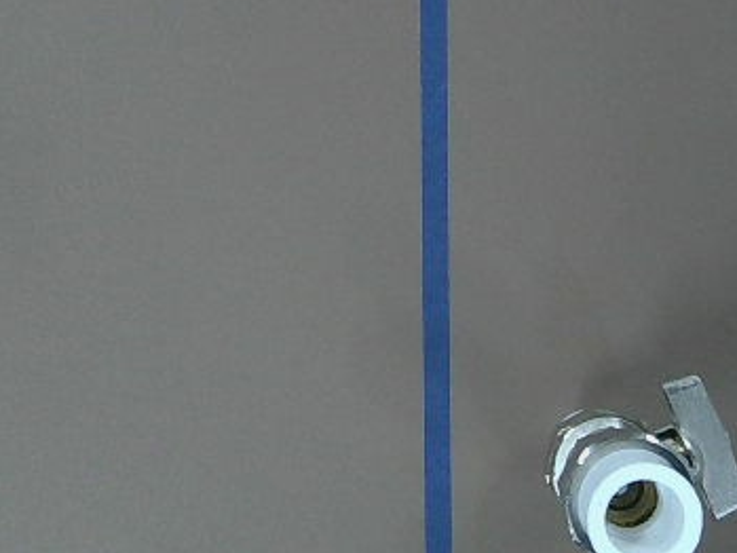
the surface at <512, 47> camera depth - 36.8 cm
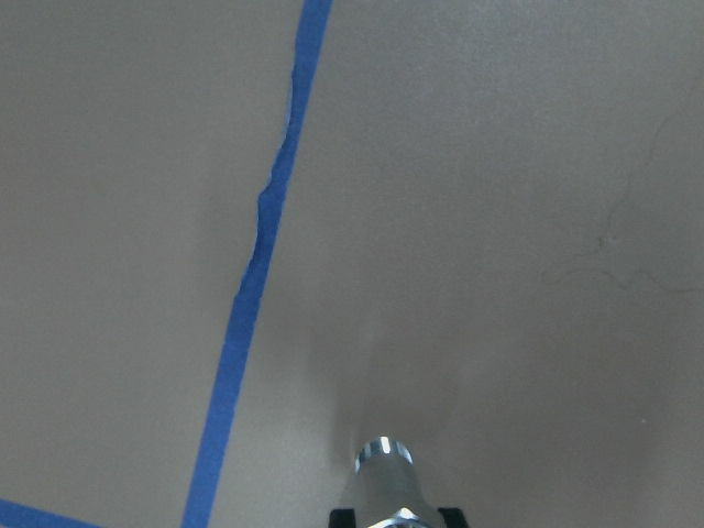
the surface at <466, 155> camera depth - 18.5 cm
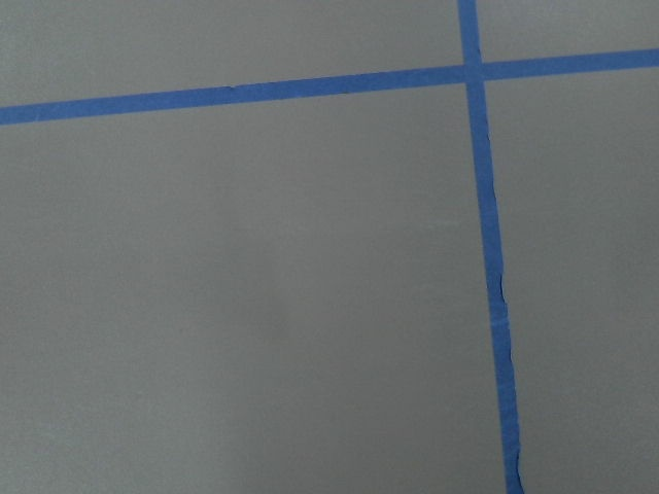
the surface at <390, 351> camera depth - 26.4 cm
